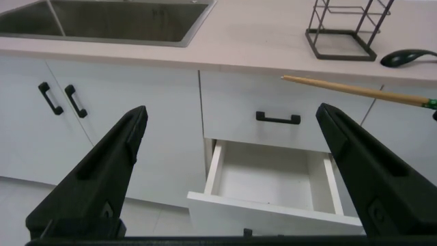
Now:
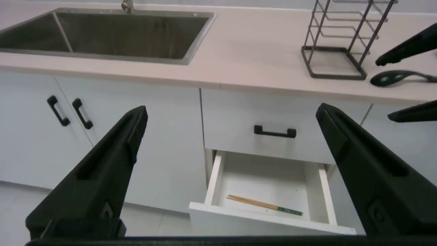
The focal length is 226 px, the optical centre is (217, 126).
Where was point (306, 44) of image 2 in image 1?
[310, 26]
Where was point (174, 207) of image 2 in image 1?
[173, 201]
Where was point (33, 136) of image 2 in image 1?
[26, 126]
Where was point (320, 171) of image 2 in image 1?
[325, 161]
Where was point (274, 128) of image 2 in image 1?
[277, 114]
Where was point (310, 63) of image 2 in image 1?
[315, 45]
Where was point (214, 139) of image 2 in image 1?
[214, 127]
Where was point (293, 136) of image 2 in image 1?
[298, 122]
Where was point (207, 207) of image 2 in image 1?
[206, 197]
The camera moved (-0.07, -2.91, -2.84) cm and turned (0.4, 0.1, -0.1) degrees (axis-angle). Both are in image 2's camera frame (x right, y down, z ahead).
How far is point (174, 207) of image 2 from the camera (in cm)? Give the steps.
Match in image 1: (173, 201)
Lens distortion: small
Corrected for the turn = (173, 201) rotated by (-0.4, -0.1, 0.1) degrees = (172, 203)
Parallax in y = 203 - 207 = -4 px, too small to triangulate
Depth ≈ 92.0 cm
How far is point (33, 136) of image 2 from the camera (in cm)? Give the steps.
Match in image 1: (26, 126)
Lens distortion: small
Corrected for the turn = (26, 126) rotated by (-0.4, -0.1, 0.1) degrees = (25, 127)
Parallax in y = 127 - 136 = -9 px, too small to triangulate
Depth ≈ 76.6 cm
